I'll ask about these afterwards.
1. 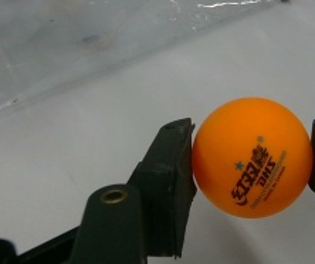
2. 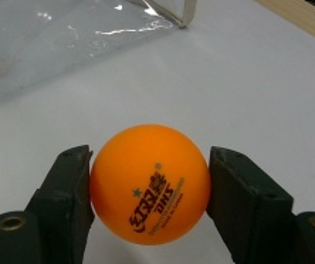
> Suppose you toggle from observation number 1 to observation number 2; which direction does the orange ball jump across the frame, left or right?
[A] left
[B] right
[A] left
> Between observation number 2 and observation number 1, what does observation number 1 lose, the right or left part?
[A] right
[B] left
[A] right
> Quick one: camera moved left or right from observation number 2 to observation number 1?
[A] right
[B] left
[B] left
